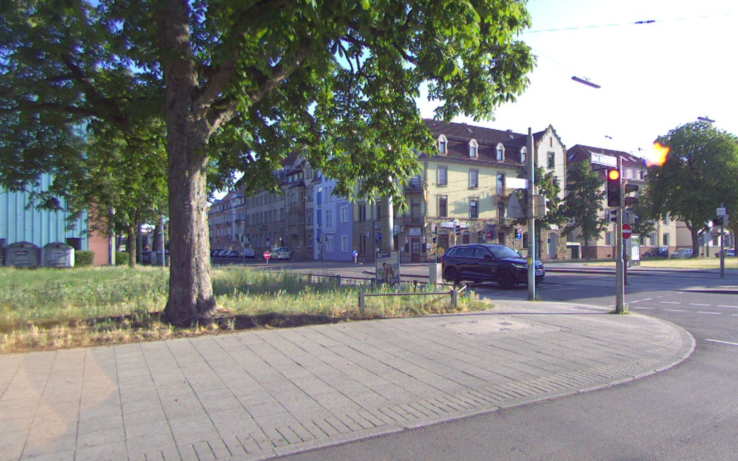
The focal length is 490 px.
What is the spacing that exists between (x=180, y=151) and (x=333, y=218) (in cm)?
6279

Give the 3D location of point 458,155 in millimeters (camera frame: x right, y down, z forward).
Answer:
(10591, -8510, 57398)

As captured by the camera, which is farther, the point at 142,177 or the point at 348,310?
the point at 142,177

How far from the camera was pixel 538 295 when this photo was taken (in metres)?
13.9

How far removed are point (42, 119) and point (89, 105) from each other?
32.7 inches

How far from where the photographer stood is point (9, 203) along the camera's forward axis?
3977cm

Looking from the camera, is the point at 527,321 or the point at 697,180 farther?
the point at 697,180

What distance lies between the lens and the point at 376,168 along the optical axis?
11996 mm

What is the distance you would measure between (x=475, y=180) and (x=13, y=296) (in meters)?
52.2

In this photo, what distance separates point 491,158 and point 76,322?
186ft

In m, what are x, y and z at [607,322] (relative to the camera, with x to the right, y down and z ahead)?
(4.27, 1.57, 8.43)

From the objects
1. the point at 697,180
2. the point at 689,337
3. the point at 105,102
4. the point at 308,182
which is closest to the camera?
the point at 689,337

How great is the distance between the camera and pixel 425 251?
5525 centimetres

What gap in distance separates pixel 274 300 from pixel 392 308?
242 cm

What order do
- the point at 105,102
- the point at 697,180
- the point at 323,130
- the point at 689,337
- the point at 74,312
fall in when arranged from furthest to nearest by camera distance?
1. the point at 697,180
2. the point at 323,130
3. the point at 105,102
4. the point at 74,312
5. the point at 689,337

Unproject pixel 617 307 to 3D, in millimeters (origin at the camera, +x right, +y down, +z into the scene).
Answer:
(5518, 1645, 10470)

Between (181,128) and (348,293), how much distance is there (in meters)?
5.47

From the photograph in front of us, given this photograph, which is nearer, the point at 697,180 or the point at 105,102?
the point at 105,102

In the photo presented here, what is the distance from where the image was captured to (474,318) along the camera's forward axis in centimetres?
855

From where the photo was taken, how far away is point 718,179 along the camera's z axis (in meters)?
52.0

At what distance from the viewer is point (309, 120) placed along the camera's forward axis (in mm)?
11309

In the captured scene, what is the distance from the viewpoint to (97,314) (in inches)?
313

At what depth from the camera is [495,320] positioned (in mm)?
8390
